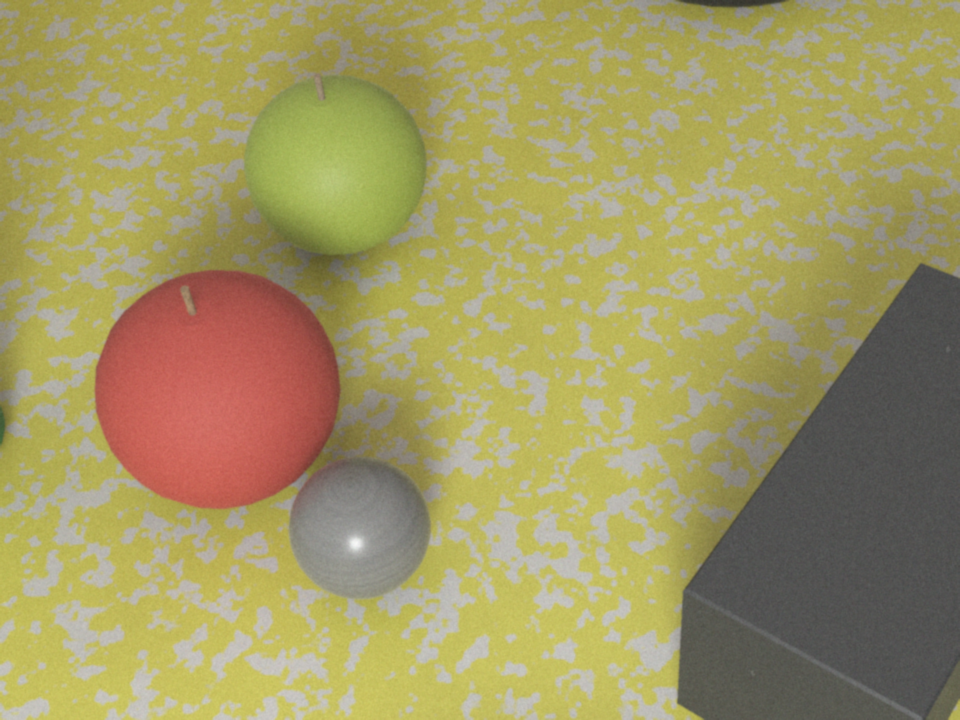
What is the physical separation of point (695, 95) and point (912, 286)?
19.0 centimetres

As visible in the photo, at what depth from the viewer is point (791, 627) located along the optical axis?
33.7 centimetres

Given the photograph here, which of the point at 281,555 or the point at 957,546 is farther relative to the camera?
the point at 281,555

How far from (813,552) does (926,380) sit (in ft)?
0.222

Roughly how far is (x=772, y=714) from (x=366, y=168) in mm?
233

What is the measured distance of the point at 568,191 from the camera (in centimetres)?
54.0

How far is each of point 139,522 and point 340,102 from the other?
0.530ft

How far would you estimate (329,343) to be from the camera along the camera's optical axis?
17.20 inches

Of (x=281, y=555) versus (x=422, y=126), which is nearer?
(x=281, y=555)

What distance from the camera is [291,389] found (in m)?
0.412

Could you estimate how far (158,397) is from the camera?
0.403 metres

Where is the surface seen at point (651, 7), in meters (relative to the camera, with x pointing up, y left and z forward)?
(0.158, -0.077, 0.616)

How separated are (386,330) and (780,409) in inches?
5.60

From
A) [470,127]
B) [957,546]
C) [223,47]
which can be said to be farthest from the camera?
[223,47]

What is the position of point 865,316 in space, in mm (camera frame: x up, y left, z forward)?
(15, -135, 484)

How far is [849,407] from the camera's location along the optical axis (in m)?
0.380

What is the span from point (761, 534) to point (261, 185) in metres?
0.231

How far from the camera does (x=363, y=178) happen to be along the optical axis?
484 millimetres

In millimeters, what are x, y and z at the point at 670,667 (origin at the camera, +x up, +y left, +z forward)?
(-89, -55, 400)

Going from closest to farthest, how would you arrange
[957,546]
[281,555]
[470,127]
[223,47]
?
1. [957,546]
2. [281,555]
3. [470,127]
4. [223,47]

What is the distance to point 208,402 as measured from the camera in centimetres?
40.2

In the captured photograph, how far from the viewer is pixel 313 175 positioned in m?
0.481
